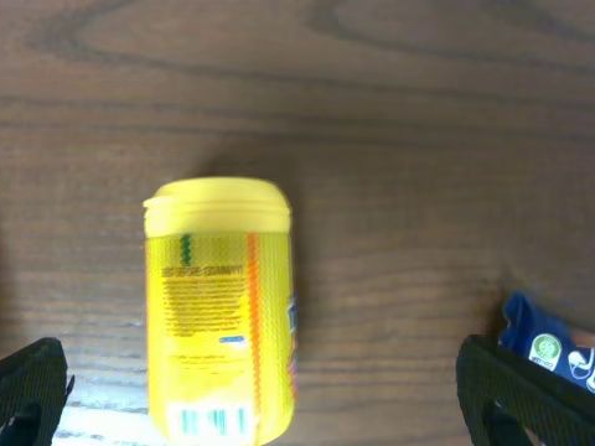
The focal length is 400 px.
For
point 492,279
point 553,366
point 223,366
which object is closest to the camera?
point 223,366

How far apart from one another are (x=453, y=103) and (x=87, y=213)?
0.187 meters

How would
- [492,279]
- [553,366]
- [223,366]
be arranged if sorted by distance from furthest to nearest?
[492,279] → [553,366] → [223,366]

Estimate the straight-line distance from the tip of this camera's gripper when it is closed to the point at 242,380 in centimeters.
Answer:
4.2

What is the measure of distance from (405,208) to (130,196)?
0.435 feet

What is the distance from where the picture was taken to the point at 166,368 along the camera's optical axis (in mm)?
132

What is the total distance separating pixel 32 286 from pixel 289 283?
0.127 metres

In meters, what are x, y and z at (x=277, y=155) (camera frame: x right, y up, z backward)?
(-0.010, 0.033, -0.195)

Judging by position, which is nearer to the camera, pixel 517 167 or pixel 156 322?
pixel 156 322

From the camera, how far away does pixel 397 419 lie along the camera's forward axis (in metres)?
0.191

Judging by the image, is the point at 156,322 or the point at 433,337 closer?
the point at 156,322

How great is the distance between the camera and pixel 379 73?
0.668ft

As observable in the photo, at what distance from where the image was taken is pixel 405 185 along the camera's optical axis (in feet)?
0.656

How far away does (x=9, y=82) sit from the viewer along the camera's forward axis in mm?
186

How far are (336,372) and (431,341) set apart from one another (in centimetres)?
4.7

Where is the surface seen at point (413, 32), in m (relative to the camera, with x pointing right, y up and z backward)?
(0.057, 0.095, -0.207)

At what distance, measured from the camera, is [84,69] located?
19.0 cm

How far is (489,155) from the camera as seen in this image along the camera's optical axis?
20.5cm

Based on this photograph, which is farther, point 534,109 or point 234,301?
point 534,109

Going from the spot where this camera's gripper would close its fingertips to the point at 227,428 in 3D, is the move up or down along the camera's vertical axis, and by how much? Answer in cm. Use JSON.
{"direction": "down", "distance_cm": 3.3}

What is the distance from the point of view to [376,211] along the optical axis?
0.198 meters

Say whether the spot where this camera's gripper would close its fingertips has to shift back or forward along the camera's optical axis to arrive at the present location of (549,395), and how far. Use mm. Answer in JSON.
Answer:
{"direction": "back", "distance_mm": 23}

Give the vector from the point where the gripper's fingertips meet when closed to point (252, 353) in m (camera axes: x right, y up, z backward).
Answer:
(-0.005, -0.009, -0.039)

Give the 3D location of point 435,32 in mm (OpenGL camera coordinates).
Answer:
(69, 95, -208)

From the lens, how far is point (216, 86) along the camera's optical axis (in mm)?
196

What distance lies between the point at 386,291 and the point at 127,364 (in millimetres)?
126

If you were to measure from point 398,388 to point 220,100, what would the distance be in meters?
0.161
